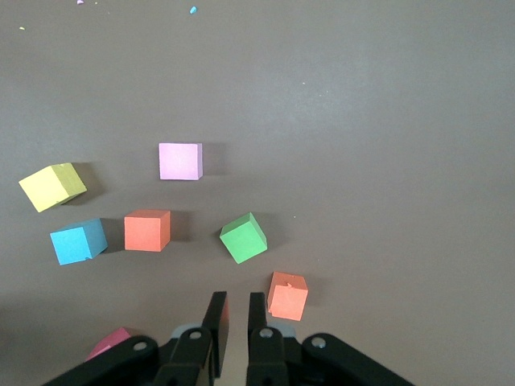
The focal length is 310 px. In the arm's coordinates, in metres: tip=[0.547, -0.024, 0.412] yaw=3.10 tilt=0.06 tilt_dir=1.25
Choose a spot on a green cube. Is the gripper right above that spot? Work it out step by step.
Green cube: at (244, 239)
Going straight down, the gripper lands at: (255, 187)
Error right in the image: about -0.019 m
Error up in the image: about -0.081 m
Image right, in the arm's axes = (cos(yaw), sin(yaw)) = (cos(3.10), sin(3.10)) = (-0.999, 0.042)
Image up, in the arm's axes = (-sin(yaw), cos(yaw)) = (-0.042, -0.999)
Move = error right * image right + error up * image up = -0.019 * (-0.999, 0.042) + (-0.081) * (-0.042, -0.999) = (0.022, 0.080) m
New position = tip + move = (0.547, -0.024) + (0.022, 0.080) = (0.569, 0.056) m
Distance to move = sqrt(0.022^2 + 0.080^2) = 0.083 m
Lined up (within 0.02 m)? 0.083 >= 0.02, so no
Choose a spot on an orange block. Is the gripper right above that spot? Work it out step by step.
Orange block: at (147, 225)
Going straight down, the gripper lands at: (255, 187)
Error right in the image: about -0.181 m
Error up in the image: about -0.055 m
Image right, in the arm's axes = (cos(yaw), sin(yaw)) = (cos(3.10), sin(3.10)) = (-0.999, 0.042)
Image up, in the arm's axes = (-sin(yaw), cos(yaw)) = (-0.042, -0.999)
Move = error right * image right + error up * image up = -0.181 * (-0.999, 0.042) + (-0.055) * (-0.042, -0.999) = (0.183, 0.047) m
New position = tip + move = (0.547, -0.024) + (0.183, 0.047) = (0.730, 0.023) m
Distance to move = sqrt(0.183^2 + 0.047^2) = 0.189 m
Lined up (within 0.02 m)? 0.189 >= 0.02, so no
